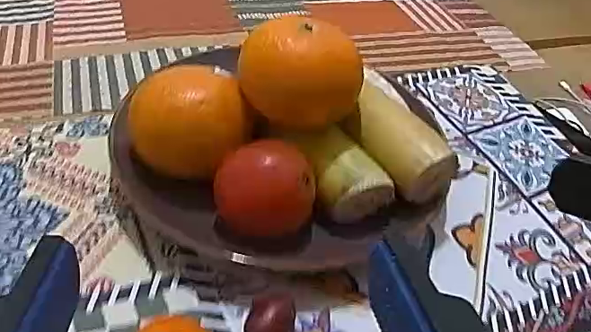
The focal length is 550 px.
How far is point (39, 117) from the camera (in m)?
0.65
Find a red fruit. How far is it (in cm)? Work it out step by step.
Location: (263, 187)
Opposite edges: (264, 138), (264, 244)
Size in pixels = 244 - 138 = 106 px
True size ≈ 5.0 cm
Distance from the camera = focal length · true size / size in pixels = 550 · 5.0 / 106 = 25.9 cm
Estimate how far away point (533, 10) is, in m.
1.03
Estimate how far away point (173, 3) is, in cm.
91.0
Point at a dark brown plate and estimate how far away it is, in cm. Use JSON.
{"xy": [158, 222], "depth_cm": 25.6}
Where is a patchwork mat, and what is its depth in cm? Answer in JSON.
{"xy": [154, 2], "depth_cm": 91.2}
